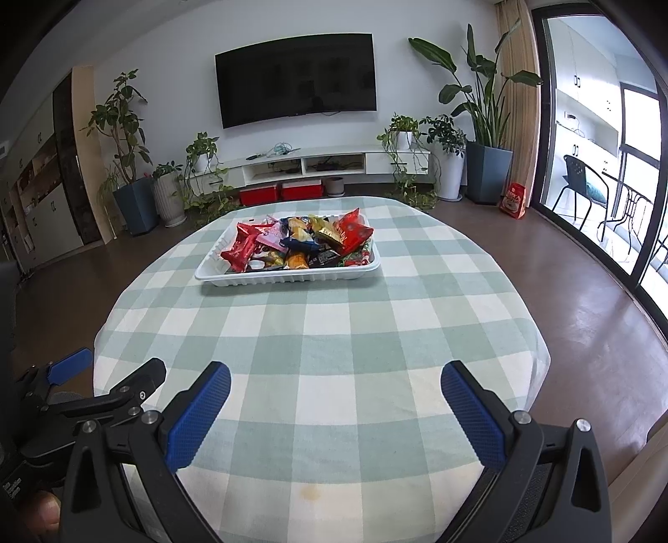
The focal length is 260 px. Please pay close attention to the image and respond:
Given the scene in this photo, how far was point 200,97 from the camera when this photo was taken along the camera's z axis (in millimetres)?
1543

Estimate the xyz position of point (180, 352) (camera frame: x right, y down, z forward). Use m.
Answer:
(-0.194, 0.079, 0.273)

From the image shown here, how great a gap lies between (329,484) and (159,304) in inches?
14.28

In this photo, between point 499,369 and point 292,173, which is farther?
point 292,173

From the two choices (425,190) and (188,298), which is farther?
(425,190)

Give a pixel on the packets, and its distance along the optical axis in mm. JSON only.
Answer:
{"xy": [300, 245], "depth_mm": 379}

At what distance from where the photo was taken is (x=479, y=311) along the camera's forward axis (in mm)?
301

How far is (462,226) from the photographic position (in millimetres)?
1670

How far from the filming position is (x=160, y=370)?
0.137m

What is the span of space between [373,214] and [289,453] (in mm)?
494

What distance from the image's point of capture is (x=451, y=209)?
1.922 m

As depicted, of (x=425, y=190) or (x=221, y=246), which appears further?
(x=425, y=190)

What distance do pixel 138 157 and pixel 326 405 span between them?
107.27 inches

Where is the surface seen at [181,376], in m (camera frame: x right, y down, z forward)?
(-0.177, 0.100, 0.243)

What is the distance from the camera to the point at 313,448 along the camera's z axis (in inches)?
7.25

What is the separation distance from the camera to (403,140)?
176.9 cm

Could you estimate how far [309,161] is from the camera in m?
2.006

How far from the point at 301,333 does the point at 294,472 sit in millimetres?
158
